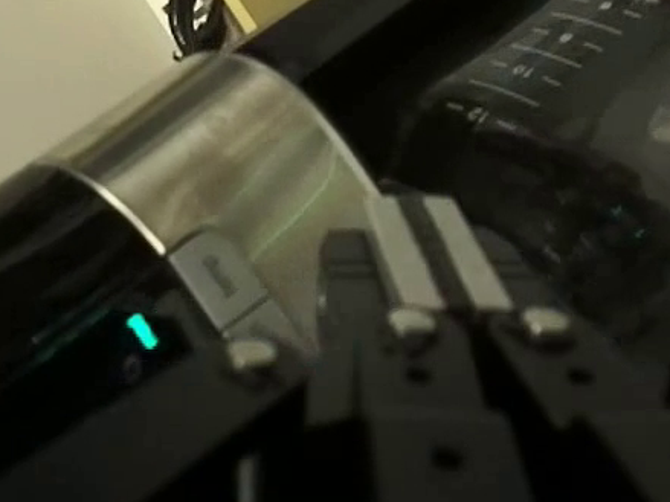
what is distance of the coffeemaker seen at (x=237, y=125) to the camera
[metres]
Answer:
0.212 metres.
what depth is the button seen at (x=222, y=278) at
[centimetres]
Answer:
19.2 centimetres.
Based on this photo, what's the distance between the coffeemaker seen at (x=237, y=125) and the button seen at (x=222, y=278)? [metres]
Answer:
0.035 metres.
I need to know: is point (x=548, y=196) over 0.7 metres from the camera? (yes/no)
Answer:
No.
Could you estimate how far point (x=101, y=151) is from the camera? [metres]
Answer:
0.205 metres.
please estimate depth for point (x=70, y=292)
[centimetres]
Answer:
18.6 centimetres.
